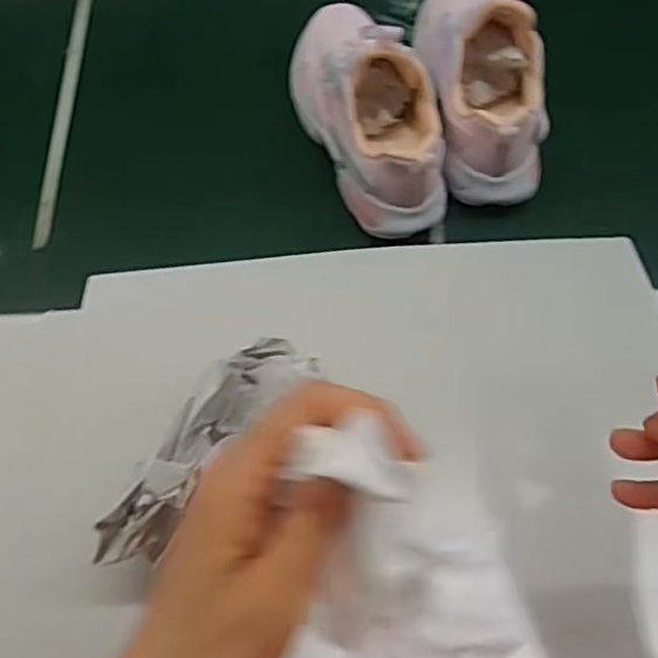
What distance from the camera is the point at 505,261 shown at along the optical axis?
416 mm

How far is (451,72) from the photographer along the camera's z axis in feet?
1.694

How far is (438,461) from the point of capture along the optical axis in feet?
1.324

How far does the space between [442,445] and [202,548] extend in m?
0.205

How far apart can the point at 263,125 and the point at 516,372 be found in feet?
1.228

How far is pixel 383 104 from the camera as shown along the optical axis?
0.531 metres

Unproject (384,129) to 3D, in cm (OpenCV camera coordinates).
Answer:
(4.5, -16.0, 55.7)

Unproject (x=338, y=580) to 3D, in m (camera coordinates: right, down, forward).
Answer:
(0.003, 0.080, 0.235)

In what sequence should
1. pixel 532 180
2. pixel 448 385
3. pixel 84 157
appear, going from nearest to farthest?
pixel 448 385
pixel 532 180
pixel 84 157

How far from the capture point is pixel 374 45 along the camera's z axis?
1.591ft

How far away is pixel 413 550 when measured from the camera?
232 mm

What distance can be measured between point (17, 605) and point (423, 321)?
26.5 cm

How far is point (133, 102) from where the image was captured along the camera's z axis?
0.635 m

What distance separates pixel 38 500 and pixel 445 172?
14.36 inches

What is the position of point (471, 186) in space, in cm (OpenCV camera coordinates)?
(10.9, -10.9, 53.3)

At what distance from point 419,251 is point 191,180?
31.4cm

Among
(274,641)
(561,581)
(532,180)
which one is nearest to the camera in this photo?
(274,641)

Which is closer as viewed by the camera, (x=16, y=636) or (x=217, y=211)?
(x=16, y=636)

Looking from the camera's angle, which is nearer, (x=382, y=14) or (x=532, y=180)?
(x=532, y=180)

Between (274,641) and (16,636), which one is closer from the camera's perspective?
(274,641)

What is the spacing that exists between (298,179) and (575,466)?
390 millimetres

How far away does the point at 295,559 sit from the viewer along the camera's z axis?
0.764 ft

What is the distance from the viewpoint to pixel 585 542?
374 mm
